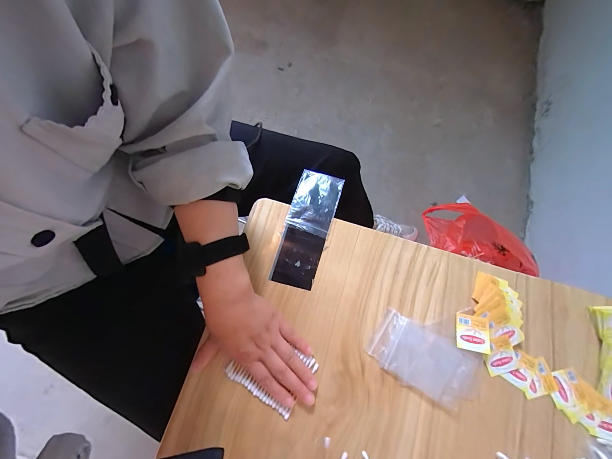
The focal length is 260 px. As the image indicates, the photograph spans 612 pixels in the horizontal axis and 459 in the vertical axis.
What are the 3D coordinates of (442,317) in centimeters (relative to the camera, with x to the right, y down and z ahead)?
(18.2, 11.8, 34.7)

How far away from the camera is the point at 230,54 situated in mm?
214

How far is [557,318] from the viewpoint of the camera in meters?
0.346

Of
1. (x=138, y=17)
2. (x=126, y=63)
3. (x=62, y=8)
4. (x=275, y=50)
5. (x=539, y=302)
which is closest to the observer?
(x=62, y=8)

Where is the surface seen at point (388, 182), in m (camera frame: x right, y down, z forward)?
(0.290, -0.166, 0.912)

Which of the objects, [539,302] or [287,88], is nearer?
[539,302]

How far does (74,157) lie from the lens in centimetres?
18.0

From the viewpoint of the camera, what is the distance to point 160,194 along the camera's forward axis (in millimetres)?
248

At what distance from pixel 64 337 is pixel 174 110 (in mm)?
316

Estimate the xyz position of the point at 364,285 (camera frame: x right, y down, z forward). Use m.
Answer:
(0.080, 0.076, 0.356)

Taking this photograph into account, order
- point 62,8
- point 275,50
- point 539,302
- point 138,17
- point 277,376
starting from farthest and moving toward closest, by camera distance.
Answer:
1. point 275,50
2. point 539,302
3. point 277,376
4. point 138,17
5. point 62,8

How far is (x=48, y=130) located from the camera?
0.151 metres

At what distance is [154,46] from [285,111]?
1.016m

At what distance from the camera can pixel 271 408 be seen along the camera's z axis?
0.315m

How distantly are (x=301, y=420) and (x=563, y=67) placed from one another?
138.6cm

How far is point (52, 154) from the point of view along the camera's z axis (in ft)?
0.547

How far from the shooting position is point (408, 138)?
1056 millimetres

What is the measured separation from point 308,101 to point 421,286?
1028 millimetres

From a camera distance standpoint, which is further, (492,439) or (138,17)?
(492,439)

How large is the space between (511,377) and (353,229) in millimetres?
273

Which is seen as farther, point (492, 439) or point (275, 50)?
point (275, 50)

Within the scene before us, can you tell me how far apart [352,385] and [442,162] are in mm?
1037

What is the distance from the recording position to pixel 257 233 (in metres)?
0.374
